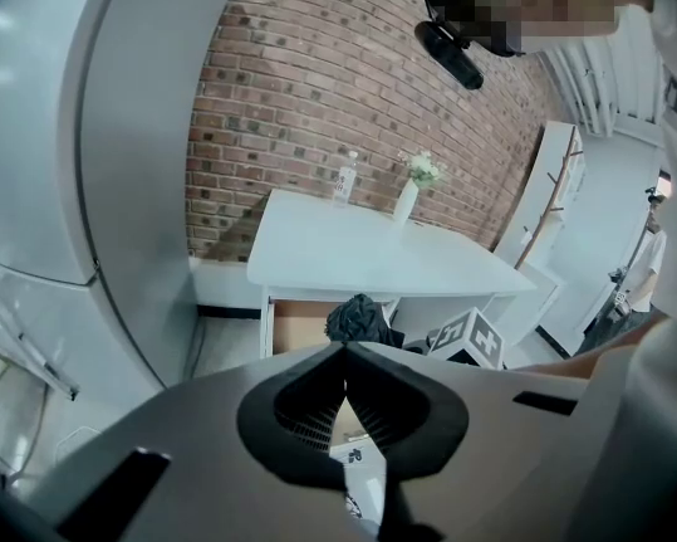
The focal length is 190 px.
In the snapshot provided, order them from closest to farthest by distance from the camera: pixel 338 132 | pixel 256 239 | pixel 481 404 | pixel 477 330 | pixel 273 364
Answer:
pixel 481 404
pixel 273 364
pixel 477 330
pixel 256 239
pixel 338 132

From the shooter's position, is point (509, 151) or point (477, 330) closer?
point (477, 330)

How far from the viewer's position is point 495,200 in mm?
1125

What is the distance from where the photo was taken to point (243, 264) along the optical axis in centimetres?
88.8

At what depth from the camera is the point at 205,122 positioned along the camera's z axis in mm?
491

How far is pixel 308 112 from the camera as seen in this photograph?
0.577m

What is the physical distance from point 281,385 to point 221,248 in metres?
0.921

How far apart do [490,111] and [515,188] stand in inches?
29.27

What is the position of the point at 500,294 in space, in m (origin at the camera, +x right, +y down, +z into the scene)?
(0.676, 0.116, 0.658)

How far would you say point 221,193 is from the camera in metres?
0.668

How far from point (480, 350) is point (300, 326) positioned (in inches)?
16.10

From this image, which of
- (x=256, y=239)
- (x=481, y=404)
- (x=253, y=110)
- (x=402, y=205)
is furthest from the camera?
(x=402, y=205)

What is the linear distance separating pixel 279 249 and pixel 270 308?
128 millimetres

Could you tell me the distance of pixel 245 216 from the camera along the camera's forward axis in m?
0.756

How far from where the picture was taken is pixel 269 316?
38.0 cm

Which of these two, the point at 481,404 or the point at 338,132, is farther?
the point at 338,132

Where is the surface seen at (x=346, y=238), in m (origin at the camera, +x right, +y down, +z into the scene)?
(0.020, -0.087, 0.500)

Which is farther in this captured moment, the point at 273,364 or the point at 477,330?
the point at 477,330

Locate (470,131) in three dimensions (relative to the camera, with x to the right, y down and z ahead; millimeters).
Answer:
(742, -762, 764)

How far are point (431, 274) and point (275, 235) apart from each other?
0.400 metres

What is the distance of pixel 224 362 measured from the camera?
0.800 meters

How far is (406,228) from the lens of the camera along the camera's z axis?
79.3 cm

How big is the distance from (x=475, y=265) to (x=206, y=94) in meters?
1.217
